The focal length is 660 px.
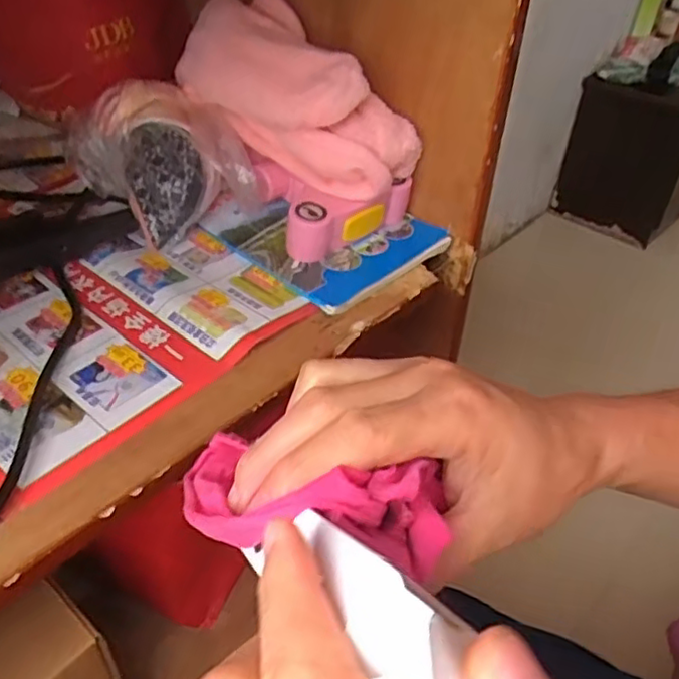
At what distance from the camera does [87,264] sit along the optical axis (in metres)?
0.476

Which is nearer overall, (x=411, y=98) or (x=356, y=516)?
(x=356, y=516)

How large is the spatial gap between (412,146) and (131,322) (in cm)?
23.9

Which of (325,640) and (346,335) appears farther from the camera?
(346,335)

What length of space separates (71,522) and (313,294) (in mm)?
218

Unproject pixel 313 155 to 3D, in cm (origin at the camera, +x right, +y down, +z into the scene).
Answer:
(-1.8, -13.0, 46.4)

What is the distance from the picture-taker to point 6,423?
0.367 metres

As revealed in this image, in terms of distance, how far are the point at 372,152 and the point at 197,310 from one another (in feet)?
0.547

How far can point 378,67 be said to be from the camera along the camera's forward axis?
489 millimetres

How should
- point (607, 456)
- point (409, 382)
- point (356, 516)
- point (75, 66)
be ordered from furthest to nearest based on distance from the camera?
point (75, 66) > point (607, 456) > point (409, 382) > point (356, 516)

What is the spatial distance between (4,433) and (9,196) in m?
0.250

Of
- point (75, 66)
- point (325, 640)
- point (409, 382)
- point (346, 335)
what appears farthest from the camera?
point (75, 66)

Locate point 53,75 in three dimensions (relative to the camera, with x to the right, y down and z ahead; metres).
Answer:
(-0.239, -0.221, 0.549)

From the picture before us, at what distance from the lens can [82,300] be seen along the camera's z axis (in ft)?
1.480

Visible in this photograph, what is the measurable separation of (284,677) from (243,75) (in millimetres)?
416

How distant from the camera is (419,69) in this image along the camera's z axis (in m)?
0.470

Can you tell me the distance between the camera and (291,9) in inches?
20.35

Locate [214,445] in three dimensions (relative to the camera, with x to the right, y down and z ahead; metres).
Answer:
(-0.058, 0.049, 0.302)

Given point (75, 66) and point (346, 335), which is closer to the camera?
point (346, 335)

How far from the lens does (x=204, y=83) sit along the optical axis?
1.605ft

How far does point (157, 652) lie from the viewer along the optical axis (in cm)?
56.1

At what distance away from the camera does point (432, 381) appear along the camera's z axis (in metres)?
0.264

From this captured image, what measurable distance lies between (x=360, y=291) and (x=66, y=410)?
21.3 cm
